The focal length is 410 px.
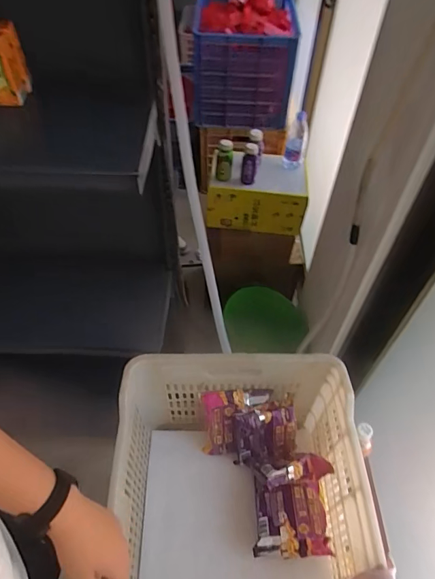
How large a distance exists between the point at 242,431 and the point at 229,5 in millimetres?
2297

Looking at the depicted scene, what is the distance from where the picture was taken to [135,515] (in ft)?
2.379

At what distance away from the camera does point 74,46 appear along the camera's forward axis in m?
0.914

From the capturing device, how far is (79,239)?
1229 millimetres

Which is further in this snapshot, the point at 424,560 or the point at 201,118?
the point at 201,118

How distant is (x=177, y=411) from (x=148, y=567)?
0.333 metres

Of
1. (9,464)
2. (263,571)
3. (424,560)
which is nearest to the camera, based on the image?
(9,464)

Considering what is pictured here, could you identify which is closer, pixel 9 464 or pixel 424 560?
pixel 9 464

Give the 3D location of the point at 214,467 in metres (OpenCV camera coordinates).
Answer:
(-0.008, 0.408, 0.883)

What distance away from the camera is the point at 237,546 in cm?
81.9

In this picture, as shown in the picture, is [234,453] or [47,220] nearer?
[234,453]

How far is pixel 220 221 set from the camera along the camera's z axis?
5.238 ft

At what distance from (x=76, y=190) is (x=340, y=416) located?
86.2cm

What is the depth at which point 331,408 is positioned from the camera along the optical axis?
77.6 cm

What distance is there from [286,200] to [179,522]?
1.072 metres

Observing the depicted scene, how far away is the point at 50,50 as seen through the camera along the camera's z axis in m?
0.907

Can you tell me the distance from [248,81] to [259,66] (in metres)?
0.092

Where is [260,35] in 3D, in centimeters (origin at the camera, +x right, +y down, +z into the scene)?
(19.1, -110.5, 193.2)

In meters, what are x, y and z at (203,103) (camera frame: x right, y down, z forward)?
(-0.075, -0.962, 2.266)

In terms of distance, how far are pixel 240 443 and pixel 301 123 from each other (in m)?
1.122

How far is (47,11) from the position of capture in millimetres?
939

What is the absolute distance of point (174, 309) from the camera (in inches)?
87.23

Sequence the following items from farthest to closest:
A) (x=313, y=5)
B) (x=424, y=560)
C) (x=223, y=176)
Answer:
(x=313, y=5) > (x=223, y=176) > (x=424, y=560)
